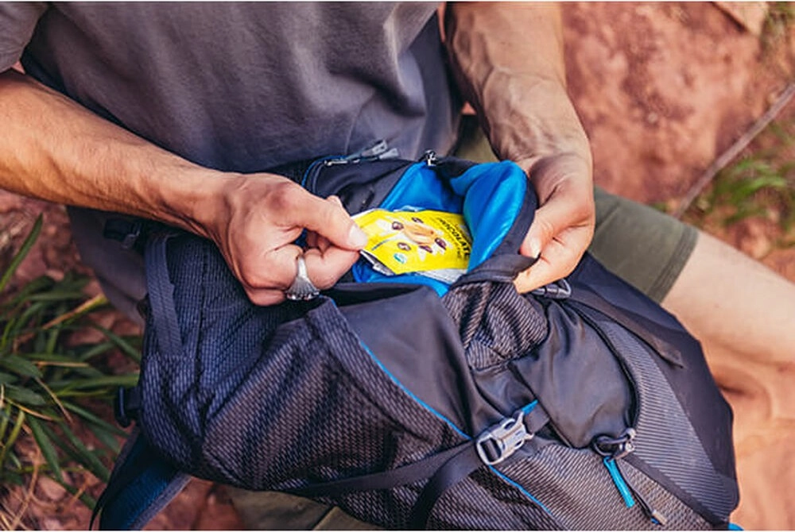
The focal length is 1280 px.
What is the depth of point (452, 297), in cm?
98.1
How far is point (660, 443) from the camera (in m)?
1.063
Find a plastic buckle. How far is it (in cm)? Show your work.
Position in the image: (502, 440)
Opposite edges: (480, 456), (524, 423)
Span in pixels = sqrt((524 - 480)^2 + (456 - 423)^2) = 55 px
Actual span ≈ 4.2 cm
Distance = focal length * actual span / span in pixels = 1280 * 4.2 / 55 = 97.7 cm
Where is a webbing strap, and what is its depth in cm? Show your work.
Position in the image: (161, 294)
Opposite edges: (153, 233), (169, 354)
Span in pixels = sqrt((169 - 153)^2 + (354 - 233)^2) = 122 px
Actual span ≈ 9.9 cm
Distance = focal length * actual span / span in pixels = 1280 * 9.9 / 122 = 103.9 cm
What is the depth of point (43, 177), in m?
1.103
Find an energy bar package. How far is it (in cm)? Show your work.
Position in the image: (416, 242)
Opposite edges: (354, 218), (470, 252)
Span in pixels = sqrt((470 - 354)^2 + (252 - 218)^2) = 121 px
Actual span ≈ 9.6 cm
Distance = focal length * actual span / span in pixels = 1280 * 9.6 / 121 = 101.6 cm
